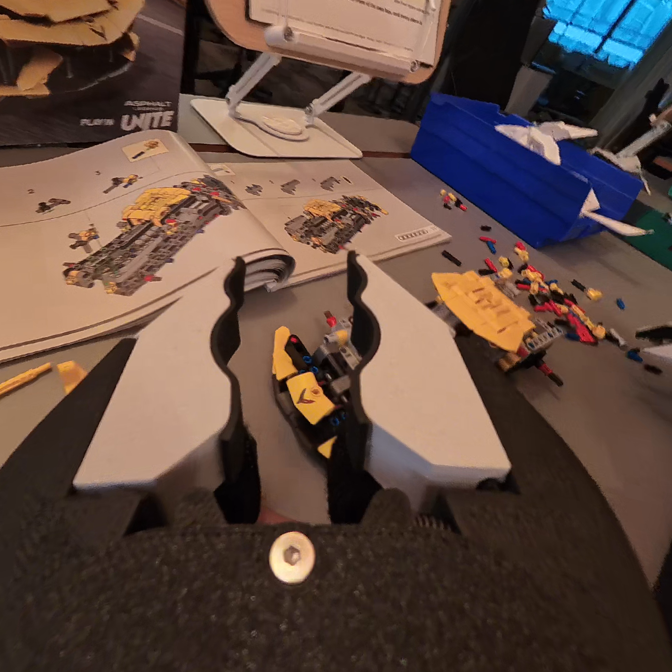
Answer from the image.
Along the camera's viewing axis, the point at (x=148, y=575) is 5.0 centimeters out.
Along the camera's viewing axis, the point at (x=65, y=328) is 20.2 centimeters out.
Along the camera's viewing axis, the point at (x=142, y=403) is 7.4 centimeters out.
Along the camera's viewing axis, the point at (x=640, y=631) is 5.5 centimeters out.
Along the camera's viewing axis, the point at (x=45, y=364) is 18.6 centimeters out.
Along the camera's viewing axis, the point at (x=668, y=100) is 508.6 centimeters out.
